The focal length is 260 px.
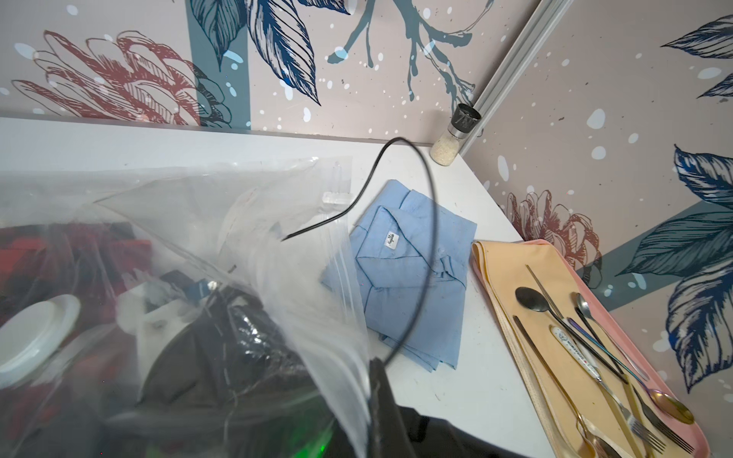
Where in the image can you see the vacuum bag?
[277,221]

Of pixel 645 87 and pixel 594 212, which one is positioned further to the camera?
pixel 594 212

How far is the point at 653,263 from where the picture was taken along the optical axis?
454 millimetres

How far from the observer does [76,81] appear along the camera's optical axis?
377 mm

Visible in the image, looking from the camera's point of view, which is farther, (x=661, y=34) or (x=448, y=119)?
(x=448, y=119)

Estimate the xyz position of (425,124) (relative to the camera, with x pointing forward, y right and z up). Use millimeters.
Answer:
(714, 168, 259)

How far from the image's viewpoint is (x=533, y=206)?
0.622 meters

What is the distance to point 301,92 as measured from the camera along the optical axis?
524 millimetres

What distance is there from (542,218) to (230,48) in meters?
0.718

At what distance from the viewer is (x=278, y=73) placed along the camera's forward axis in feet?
1.587

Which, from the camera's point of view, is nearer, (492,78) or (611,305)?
(611,305)

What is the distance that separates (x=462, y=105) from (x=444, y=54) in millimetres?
117

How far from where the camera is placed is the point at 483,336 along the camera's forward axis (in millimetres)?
397

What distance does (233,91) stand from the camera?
471 mm

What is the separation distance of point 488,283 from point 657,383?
1.138ft

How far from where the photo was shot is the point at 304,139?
1.751 feet

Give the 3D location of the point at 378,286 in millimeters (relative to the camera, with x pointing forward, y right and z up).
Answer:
(372, 19, -84)

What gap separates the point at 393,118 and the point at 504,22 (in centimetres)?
31.3
